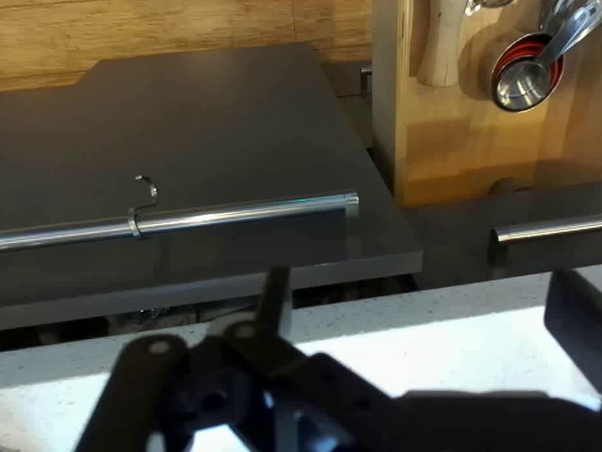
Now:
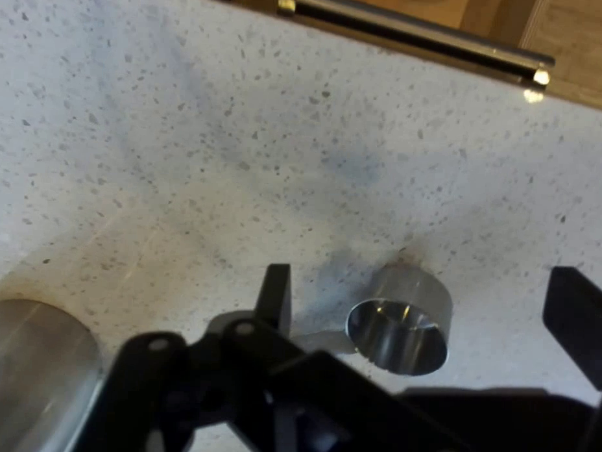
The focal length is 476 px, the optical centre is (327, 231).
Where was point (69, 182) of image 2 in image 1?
hidden
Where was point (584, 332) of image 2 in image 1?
on the gripper
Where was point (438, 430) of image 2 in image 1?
on the gripper
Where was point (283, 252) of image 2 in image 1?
hidden
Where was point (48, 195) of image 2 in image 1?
hidden
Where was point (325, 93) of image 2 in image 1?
hidden
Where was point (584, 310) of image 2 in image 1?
on the gripper
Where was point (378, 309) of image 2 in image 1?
out of view
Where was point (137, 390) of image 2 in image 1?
on the gripper
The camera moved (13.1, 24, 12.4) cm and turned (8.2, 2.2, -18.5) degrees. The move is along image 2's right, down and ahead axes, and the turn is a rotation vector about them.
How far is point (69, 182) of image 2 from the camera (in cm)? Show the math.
In image 1: hidden, so can't triangulate
Depth by eye ≈ 23.2 cm
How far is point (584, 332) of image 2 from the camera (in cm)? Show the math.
In image 1: it moves with the camera, so can't triangulate
Depth by eye ≈ 13.7 cm
